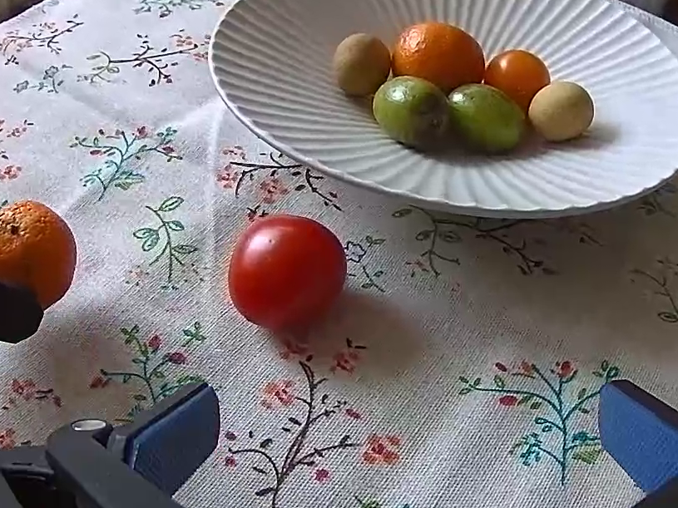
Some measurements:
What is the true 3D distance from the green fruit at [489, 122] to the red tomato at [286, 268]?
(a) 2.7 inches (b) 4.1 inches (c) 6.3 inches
b
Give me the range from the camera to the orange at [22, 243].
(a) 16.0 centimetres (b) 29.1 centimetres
a
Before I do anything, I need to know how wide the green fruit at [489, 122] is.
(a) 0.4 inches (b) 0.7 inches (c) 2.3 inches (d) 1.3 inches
d
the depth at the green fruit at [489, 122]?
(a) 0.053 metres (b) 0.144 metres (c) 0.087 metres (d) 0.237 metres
d
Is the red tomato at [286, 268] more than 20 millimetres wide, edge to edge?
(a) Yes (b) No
a
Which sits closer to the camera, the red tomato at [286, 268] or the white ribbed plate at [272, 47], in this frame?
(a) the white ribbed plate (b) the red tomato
b
